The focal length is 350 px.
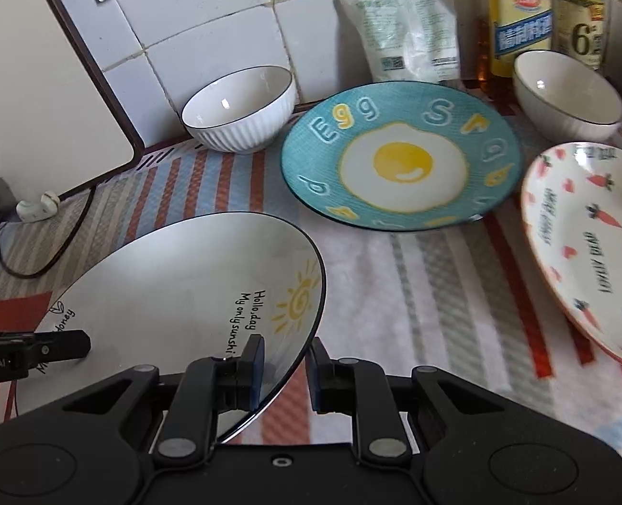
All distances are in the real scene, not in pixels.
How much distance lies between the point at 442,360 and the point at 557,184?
170 millimetres

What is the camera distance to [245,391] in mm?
94

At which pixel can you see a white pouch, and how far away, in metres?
(401, 24), 0.299 metres

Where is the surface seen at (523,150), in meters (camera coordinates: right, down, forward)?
(0.199, -0.096, 0.281)

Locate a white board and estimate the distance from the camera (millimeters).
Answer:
(14, 76), 270 millimeters

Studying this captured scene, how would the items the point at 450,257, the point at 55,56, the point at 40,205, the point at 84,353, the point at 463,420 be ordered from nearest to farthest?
the point at 463,420
the point at 84,353
the point at 450,257
the point at 55,56
the point at 40,205

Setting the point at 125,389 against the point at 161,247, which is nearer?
the point at 125,389

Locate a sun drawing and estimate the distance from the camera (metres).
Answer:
(299,303), 0.158 metres

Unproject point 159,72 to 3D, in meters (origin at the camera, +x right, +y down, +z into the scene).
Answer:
(-0.170, -0.210, 0.348)

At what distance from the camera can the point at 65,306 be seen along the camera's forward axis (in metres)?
0.190

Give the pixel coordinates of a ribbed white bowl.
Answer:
(239, 110)

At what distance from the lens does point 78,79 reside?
296 millimetres

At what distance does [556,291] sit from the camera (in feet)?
0.549

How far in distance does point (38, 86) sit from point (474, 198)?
461 millimetres

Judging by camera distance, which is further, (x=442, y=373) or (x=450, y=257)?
(x=450, y=257)

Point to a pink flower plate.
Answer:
(603, 244)

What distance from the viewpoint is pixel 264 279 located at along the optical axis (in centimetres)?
18.5

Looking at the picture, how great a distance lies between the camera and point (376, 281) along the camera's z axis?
23.8 cm

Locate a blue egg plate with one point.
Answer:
[401, 158]

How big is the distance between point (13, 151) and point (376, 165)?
1.507ft

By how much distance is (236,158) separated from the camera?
0.357m

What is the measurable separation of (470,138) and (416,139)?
0.167ft

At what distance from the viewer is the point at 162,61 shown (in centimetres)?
33.8
